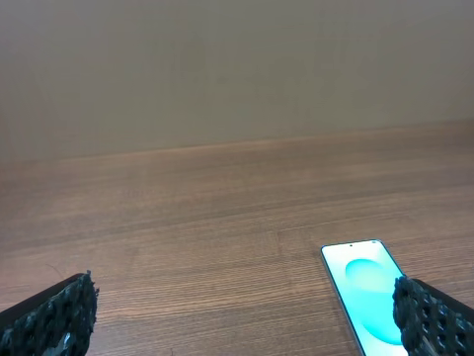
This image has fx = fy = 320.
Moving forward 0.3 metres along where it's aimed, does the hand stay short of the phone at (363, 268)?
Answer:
No
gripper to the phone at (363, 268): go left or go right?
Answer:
Right
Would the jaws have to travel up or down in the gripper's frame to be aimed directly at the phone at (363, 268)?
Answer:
Down
